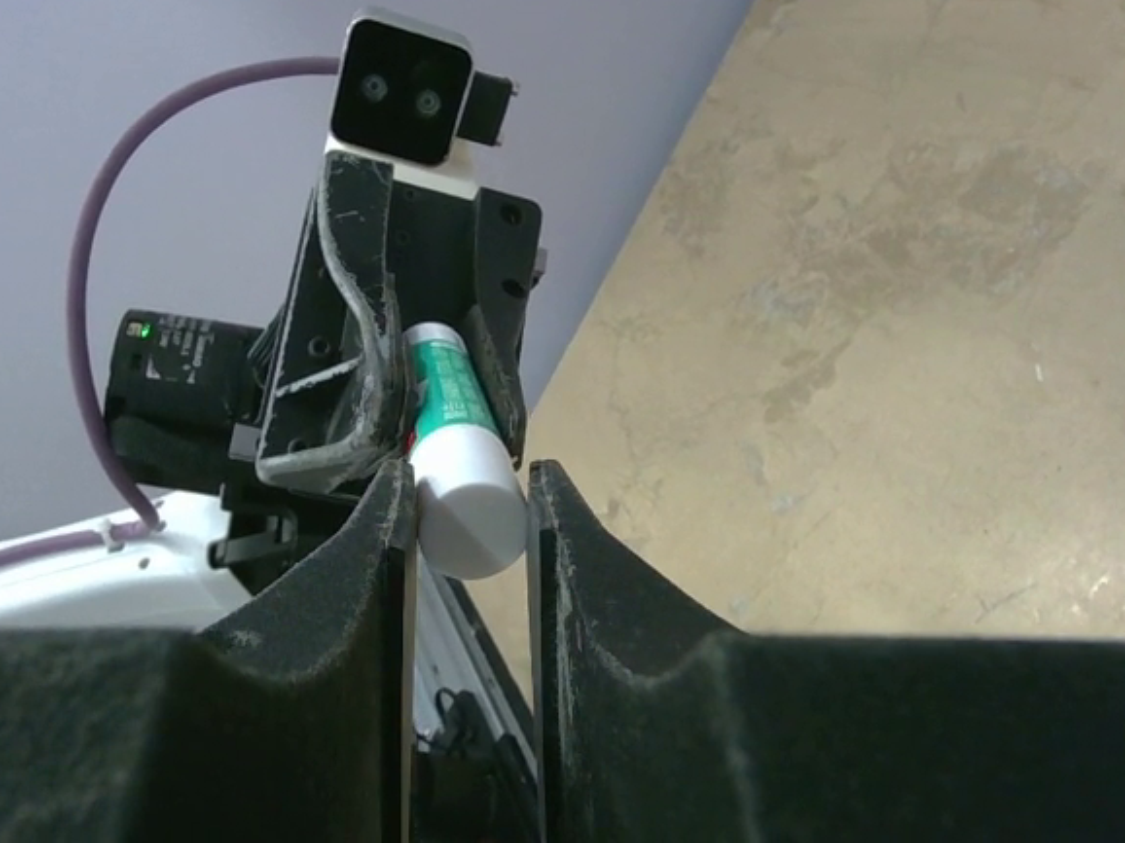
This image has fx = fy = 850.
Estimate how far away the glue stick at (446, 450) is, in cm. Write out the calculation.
Real size ≈ 1.7 cm
Opposite edges: (409, 455), (503, 444)
Size in pixels = √((503 − 409)² + (455 − 444)²) = 95 px
Depth = focal length × real size / size in pixels = 850 × 1.7 / 95 = 15.2 cm
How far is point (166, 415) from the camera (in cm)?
31.1
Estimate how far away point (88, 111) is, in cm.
65.5
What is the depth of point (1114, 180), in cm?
41.3
